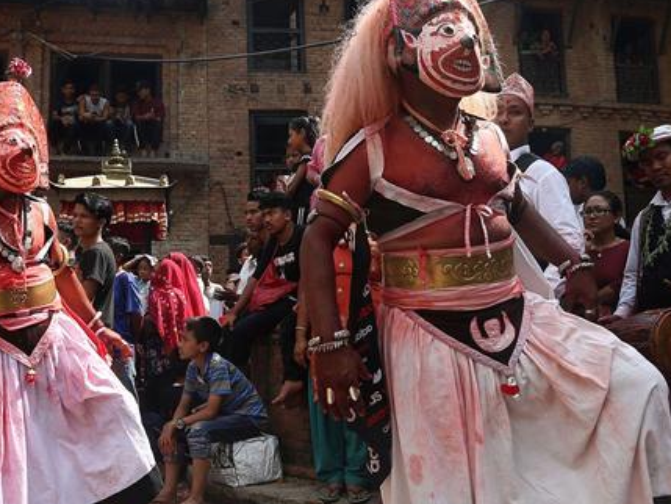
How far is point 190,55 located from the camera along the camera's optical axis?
57.9 ft

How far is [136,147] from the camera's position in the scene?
1704 centimetres

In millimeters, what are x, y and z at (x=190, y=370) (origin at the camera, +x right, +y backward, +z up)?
(-1068, -5710, -875)

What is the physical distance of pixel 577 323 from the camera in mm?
2497

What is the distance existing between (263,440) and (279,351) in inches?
28.4

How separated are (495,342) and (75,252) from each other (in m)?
5.32

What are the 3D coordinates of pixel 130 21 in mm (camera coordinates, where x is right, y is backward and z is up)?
(-4545, -17794, 5110)

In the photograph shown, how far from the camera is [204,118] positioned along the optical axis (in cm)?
1735

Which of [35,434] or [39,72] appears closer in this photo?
[35,434]

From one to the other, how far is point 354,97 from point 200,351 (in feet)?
11.2

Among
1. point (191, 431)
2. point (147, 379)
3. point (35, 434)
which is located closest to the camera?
point (35, 434)

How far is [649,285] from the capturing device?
160 inches

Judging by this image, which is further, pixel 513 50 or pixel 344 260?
pixel 513 50

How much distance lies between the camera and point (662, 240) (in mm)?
3992

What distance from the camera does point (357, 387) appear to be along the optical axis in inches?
90.3

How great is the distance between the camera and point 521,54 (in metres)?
18.4

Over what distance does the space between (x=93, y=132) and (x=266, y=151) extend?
12.2 feet

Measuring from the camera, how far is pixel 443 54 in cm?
245

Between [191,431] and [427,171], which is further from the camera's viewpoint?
[191,431]

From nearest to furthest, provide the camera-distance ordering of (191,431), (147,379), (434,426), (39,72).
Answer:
(434,426) < (191,431) < (147,379) < (39,72)

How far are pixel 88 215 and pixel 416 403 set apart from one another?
4567 mm

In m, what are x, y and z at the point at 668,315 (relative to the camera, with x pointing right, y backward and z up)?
(1.61, -3.66, -0.31)

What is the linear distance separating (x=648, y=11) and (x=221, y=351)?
660 inches
